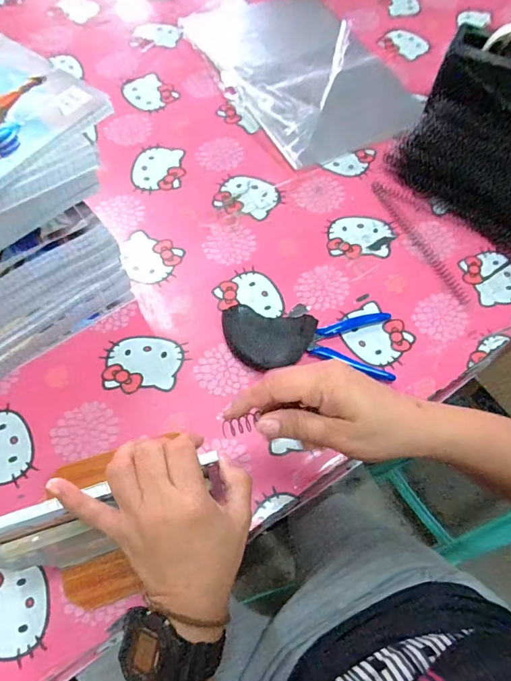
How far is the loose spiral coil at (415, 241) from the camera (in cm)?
56.0
